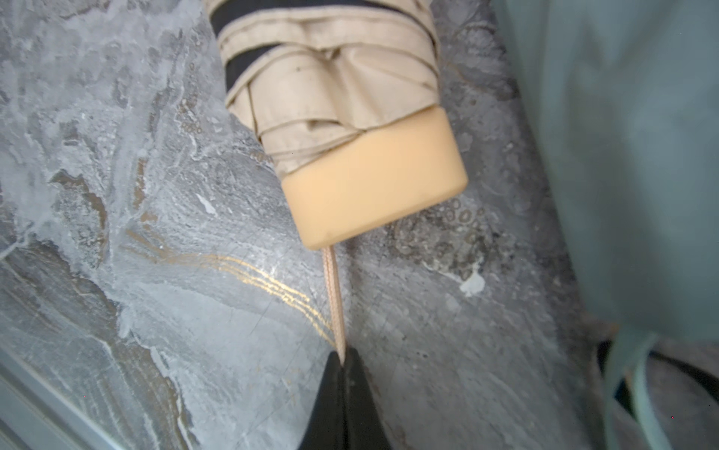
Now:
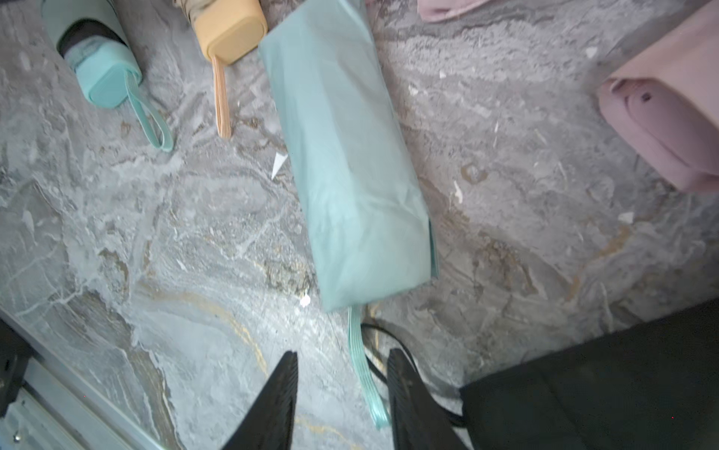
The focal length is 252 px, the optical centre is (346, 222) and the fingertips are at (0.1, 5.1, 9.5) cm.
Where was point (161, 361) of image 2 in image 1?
[173, 367]
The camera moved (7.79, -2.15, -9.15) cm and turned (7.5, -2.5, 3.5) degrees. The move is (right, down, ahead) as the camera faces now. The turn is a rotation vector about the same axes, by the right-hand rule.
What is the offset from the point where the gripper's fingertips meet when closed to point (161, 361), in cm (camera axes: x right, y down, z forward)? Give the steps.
In image 1: (173, 367)
Lens distortion: small
Corrected for the turn = (173, 367) rotated by (-7.5, 2.5, -3.5) degrees = (184, 421)
Disparity in y = 421 - 361 = 60 px
Pixels from centre = 421 - 222 = 199 px
Depth = (focal length * move down - pixels from centre * move ahead) / disparity = (252 * (-2.15) - 199 * (-9.15)) / 60 = (-541.8 - (-1820.85)) / 60 = 1279.05 / 60 = 21.3 cm
Right of the camera: about -15.7 cm
Down from the camera: about 11.0 cm
Offset = (right, down, depth) - fingertips = (-15.7, 11.0, 21.3) - (0.1, 5.1, 9.5) = (-15.8, 5.9, 11.8) cm
Would closing now pinch that exact spot? no
